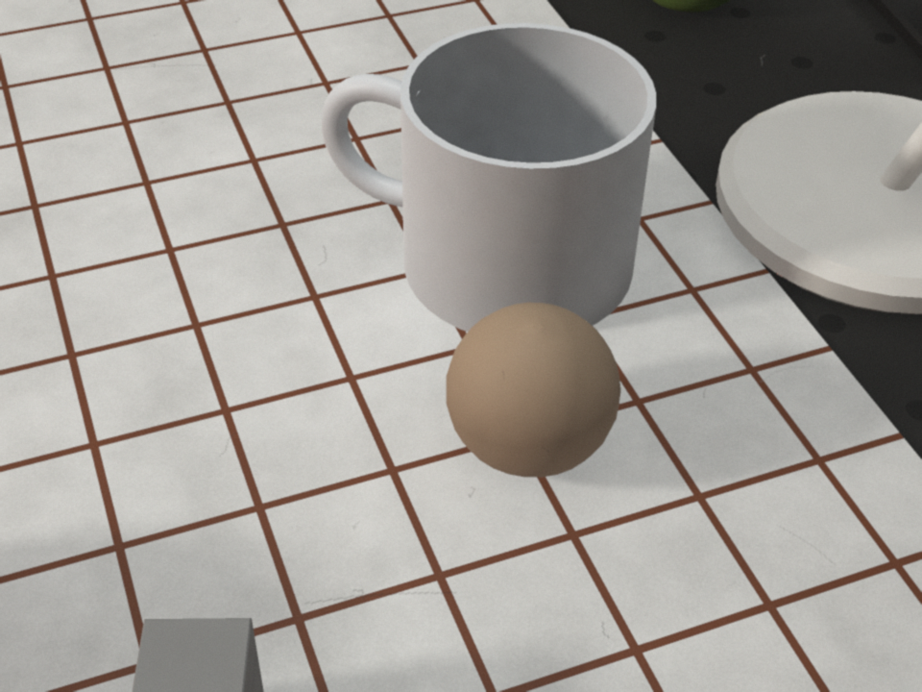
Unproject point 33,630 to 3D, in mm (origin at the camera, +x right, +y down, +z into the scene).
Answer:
(-128, 85, 403)

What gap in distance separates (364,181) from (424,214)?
5.5cm

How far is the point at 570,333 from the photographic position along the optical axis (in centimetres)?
41.8

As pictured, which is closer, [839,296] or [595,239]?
[595,239]

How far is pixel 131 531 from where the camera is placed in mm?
430

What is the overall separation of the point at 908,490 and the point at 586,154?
0.179 metres

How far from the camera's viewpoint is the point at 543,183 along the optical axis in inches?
17.46

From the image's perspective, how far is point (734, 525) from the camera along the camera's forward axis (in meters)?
0.435

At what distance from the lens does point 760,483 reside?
44.7cm

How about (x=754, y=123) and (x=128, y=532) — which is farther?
(x=754, y=123)

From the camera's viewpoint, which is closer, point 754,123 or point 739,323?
point 739,323

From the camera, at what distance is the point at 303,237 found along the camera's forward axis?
1.753 ft

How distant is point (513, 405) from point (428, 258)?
0.315 feet

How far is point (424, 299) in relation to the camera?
504 millimetres

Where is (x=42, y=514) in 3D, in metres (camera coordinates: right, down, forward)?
(-0.135, 0.054, 0.434)

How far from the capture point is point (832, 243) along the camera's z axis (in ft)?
1.668

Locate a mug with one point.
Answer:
[504,209]

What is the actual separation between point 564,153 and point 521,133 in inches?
0.75
